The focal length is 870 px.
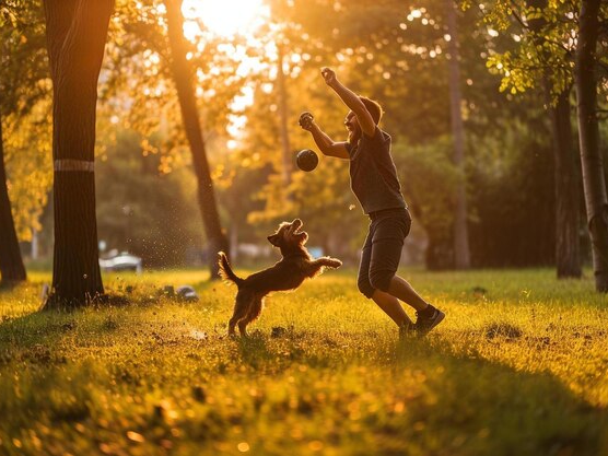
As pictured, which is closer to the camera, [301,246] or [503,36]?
[301,246]

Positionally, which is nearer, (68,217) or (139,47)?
(68,217)

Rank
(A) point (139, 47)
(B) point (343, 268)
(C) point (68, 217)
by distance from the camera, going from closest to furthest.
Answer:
(C) point (68, 217), (A) point (139, 47), (B) point (343, 268)

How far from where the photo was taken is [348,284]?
19970 millimetres

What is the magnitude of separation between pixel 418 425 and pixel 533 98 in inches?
1070

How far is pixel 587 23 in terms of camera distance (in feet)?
44.2

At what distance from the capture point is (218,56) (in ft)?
74.3

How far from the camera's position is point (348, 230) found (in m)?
64.2

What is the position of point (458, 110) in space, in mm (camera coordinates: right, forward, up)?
(5535, 31133, 4186)

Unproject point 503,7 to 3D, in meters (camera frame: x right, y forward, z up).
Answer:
(2.96, 12.88, 3.27)

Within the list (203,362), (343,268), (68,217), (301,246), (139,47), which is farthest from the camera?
(343,268)

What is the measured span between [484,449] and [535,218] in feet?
91.0

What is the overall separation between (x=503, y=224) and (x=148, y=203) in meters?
32.9

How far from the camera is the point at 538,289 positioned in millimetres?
16103

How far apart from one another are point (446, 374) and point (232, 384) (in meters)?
1.38

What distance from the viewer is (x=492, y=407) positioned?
198 inches

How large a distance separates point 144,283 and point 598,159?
26.9ft

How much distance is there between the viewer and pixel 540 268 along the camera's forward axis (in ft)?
95.4

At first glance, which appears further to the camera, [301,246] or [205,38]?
[205,38]

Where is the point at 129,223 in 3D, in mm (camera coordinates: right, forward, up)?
(-11471, 57601, 288)

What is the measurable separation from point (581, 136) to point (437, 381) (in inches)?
398

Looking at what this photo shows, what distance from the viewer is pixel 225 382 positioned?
18.4ft

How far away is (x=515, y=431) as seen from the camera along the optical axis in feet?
15.3
